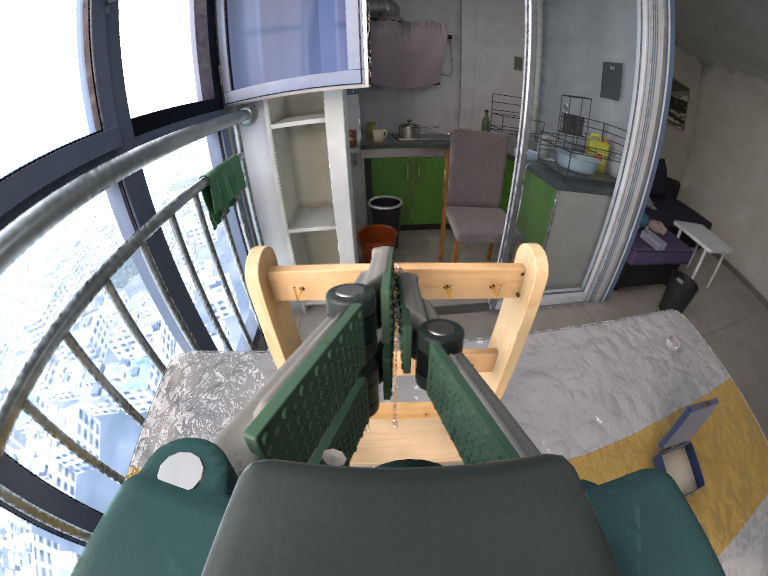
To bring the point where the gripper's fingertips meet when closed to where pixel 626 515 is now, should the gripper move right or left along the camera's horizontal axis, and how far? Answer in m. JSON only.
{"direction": "right", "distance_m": 0.031}

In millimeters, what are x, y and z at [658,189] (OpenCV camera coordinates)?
(3236, -1161, 2389)

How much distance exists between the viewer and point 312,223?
4.740ft

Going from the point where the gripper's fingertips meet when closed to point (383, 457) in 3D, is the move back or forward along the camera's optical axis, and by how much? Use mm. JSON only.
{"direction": "forward", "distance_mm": 194}

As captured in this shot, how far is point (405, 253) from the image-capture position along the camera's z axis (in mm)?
2233

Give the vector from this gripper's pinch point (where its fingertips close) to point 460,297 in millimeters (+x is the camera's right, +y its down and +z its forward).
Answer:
(53, -3, 57)

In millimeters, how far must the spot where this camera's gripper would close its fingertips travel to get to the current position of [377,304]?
40

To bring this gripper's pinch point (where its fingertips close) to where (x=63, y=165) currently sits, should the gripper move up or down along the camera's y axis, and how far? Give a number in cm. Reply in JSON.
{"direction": "up", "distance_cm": 23.8}

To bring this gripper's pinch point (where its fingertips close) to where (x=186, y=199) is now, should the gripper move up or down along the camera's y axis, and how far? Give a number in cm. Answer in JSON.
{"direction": "up", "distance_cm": 24.6}

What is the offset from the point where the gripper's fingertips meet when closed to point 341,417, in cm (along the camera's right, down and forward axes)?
(-2.2, 3.6, -7.5)

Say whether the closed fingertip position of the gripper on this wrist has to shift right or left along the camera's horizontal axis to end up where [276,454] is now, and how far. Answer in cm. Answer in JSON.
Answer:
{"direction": "left", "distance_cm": 3.1}

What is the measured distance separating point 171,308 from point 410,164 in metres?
1.92

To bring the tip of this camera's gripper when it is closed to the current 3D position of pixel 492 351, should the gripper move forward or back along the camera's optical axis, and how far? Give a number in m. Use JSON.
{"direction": "forward", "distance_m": 0.104}

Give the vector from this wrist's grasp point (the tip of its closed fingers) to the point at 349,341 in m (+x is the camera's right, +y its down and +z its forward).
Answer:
(-0.018, 0.007, -0.076)

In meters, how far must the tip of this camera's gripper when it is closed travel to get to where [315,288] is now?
0.08

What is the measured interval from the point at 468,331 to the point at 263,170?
1.31 metres

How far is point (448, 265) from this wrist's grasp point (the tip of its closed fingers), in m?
0.07

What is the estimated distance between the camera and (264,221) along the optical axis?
137.8 cm

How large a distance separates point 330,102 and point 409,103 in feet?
5.33

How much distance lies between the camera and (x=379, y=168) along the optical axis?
211.4cm
